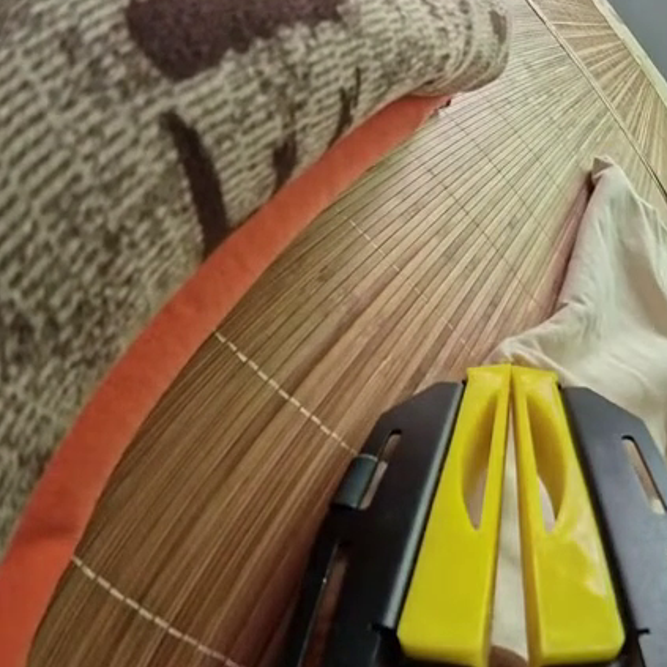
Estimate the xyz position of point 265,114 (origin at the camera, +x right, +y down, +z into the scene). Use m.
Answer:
(-0.013, -0.035, 0.071)

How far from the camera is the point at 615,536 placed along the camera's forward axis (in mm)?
60

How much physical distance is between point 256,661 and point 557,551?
0.10m

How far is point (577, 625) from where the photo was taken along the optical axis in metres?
0.05

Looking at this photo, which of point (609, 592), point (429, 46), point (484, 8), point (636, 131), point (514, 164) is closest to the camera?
point (609, 592)

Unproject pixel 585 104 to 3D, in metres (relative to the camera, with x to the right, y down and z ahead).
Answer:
(0.265, -0.276, 0.423)

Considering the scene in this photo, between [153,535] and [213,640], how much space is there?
0.04 m

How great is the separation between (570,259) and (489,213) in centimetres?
7.7

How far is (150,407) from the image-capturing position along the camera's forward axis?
0.12 m

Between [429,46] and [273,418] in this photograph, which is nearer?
[429,46]

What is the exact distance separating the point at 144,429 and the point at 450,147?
21.4 cm

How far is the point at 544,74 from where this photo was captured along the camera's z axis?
15.04 inches

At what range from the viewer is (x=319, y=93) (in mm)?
77

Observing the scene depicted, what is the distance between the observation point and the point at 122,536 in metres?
0.12

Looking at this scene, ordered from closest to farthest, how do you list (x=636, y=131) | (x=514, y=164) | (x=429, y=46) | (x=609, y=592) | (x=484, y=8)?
1. (x=609, y=592)
2. (x=429, y=46)
3. (x=484, y=8)
4. (x=514, y=164)
5. (x=636, y=131)

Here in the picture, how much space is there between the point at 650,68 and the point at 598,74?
78.3 cm

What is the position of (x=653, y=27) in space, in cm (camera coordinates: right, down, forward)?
(126.3, -146.6, 139.5)

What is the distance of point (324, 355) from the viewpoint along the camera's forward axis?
0.523 feet

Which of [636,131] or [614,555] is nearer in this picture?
[614,555]

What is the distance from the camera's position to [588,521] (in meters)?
0.07

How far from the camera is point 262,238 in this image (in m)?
0.14

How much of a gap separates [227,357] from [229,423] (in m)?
0.02

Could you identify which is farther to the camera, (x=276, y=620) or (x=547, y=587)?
(x=276, y=620)
